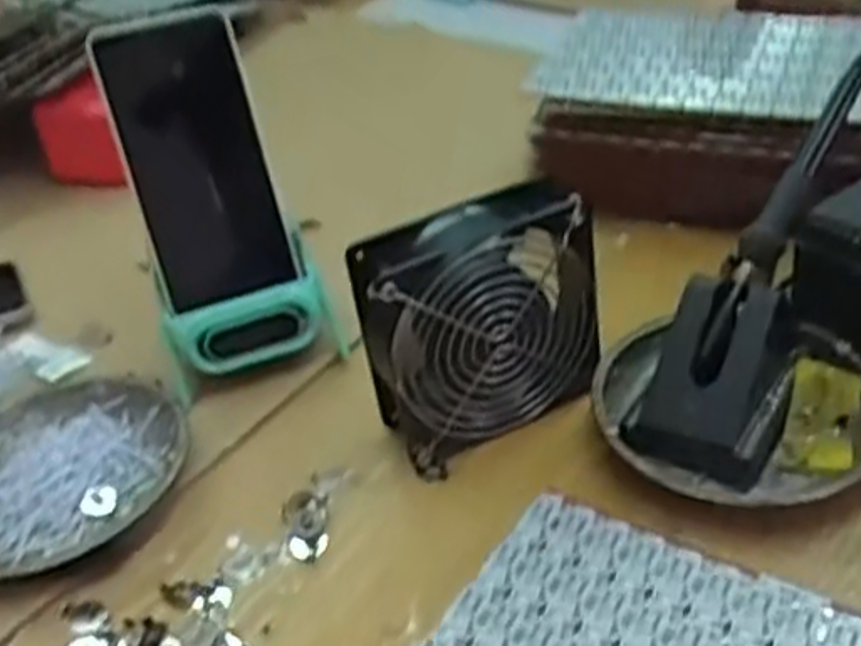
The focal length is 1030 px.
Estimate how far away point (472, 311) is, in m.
0.502
